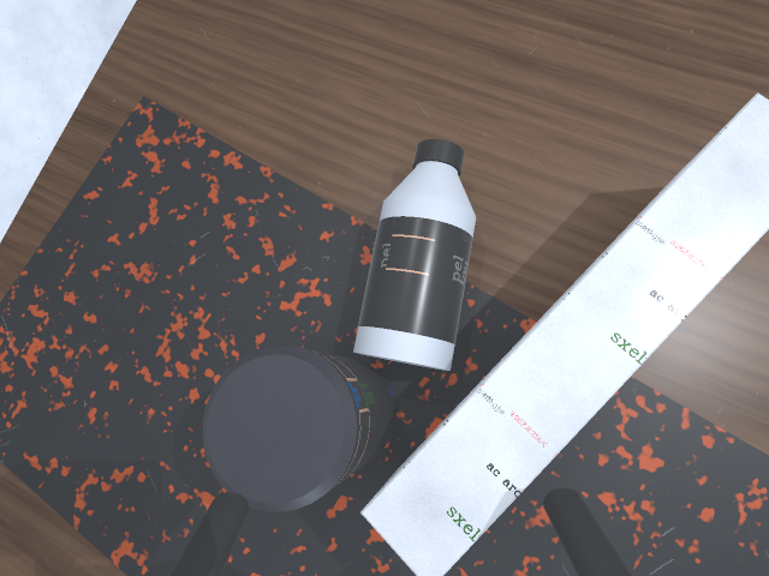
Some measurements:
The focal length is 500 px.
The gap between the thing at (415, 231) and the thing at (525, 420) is 0.016 m.
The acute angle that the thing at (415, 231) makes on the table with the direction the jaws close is 78 degrees.
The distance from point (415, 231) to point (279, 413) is 0.124 m.
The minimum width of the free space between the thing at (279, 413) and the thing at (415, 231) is 0.004 m.
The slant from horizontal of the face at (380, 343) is 19 degrees.
